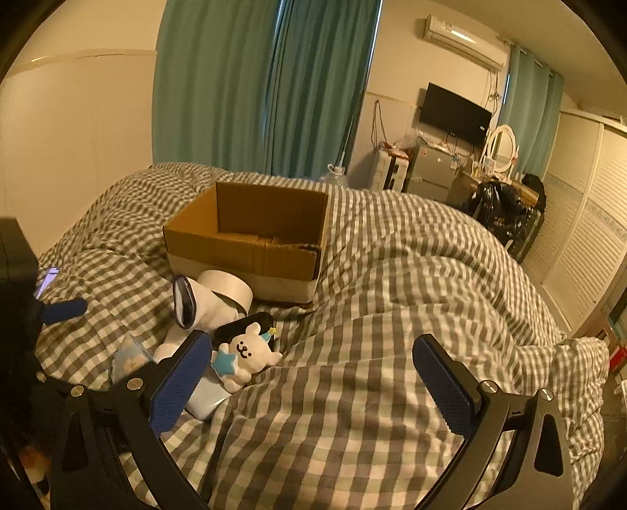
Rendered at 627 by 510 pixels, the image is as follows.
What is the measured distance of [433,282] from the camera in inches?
10.66

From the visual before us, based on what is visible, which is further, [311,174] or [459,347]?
[311,174]

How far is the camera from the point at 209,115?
1238 mm

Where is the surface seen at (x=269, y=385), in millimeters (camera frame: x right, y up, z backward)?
(-38, -105, -187)

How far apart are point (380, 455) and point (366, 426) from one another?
0.92 inches

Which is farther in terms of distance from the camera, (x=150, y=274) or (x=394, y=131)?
(x=394, y=131)

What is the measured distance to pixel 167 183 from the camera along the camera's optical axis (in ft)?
1.710

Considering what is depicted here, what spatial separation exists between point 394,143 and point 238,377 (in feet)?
7.859

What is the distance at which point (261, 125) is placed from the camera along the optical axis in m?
2.111

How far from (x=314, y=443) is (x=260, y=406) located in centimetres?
6.1

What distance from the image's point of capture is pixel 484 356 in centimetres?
17.6

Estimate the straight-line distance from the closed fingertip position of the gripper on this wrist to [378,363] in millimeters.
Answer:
74

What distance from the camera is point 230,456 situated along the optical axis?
117 millimetres

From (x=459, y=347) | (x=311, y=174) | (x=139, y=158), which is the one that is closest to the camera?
(x=459, y=347)

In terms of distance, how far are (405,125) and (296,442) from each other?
251.5 cm

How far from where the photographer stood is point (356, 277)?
361 mm

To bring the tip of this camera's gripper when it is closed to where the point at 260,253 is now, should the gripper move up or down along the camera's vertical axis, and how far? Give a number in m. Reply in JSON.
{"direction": "up", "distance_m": 0.049}

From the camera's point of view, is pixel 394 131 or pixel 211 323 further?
pixel 394 131

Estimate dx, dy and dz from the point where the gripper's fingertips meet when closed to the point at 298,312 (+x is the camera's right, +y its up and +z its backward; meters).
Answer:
(-0.022, -0.031, -0.199)

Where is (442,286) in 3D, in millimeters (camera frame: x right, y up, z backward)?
(156, -28, -263)

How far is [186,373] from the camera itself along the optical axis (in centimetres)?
7.8

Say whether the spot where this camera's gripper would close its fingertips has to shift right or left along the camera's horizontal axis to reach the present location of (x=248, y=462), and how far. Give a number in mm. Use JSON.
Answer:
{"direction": "left", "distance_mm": 43}

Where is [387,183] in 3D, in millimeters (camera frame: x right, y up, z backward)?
(630, 684, -1933)

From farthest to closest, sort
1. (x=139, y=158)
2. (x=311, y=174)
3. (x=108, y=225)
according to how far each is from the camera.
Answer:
(x=311, y=174), (x=139, y=158), (x=108, y=225)

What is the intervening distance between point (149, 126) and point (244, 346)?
3.519 ft

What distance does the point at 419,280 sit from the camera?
0.900ft

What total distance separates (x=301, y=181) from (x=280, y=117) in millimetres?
1921
